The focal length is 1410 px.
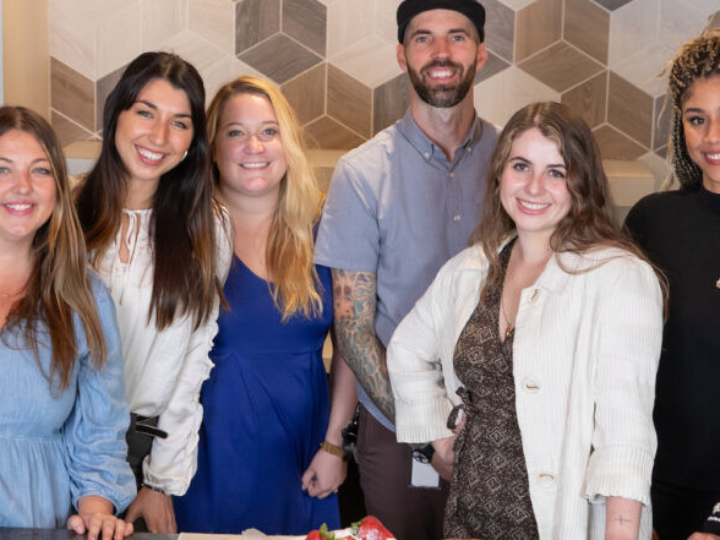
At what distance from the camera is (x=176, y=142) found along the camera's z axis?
2.56m

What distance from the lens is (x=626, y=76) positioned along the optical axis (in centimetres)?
365

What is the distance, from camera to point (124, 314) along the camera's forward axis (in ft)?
8.34

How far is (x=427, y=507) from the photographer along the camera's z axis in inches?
114

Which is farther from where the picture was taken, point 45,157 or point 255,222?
point 255,222

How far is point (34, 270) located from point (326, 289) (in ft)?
2.34

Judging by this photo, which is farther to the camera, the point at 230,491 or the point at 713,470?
the point at 230,491

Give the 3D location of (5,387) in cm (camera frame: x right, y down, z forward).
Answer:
(-54, 18, 215)

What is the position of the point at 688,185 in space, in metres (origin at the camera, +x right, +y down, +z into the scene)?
(0.57, -0.15, 2.45)

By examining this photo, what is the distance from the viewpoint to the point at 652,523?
2.24 m

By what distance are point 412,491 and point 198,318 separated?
623 mm

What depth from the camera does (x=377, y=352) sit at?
2750 mm

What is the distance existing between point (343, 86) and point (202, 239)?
1155mm

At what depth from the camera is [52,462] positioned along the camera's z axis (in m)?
2.20

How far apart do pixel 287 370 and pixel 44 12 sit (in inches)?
56.3

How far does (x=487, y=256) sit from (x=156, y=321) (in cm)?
63

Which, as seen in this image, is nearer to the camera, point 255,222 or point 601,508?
point 601,508

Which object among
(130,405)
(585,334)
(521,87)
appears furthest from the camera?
(521,87)

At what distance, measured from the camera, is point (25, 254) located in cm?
225

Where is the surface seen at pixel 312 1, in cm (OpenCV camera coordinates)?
(-12, -69, 367)

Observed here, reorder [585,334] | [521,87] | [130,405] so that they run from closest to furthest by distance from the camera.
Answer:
[585,334] → [130,405] → [521,87]

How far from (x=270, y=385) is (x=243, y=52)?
4.13 feet

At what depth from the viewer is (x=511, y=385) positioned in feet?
7.28
